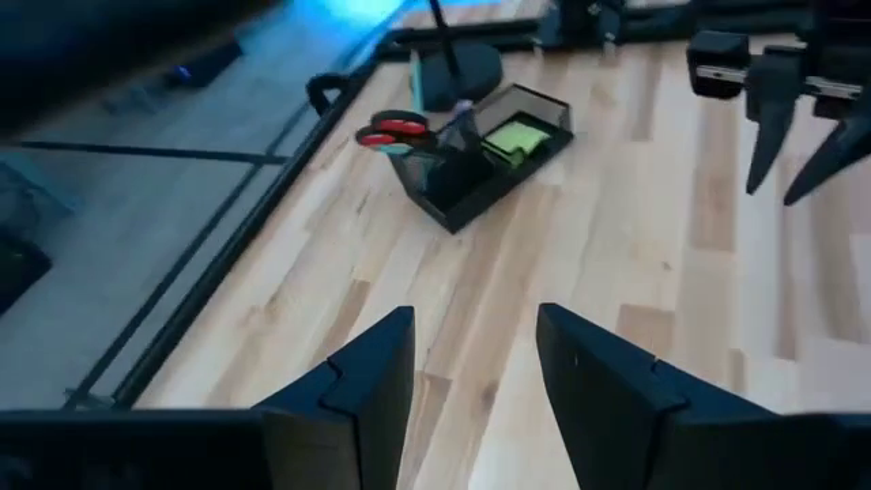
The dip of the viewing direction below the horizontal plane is 48°.
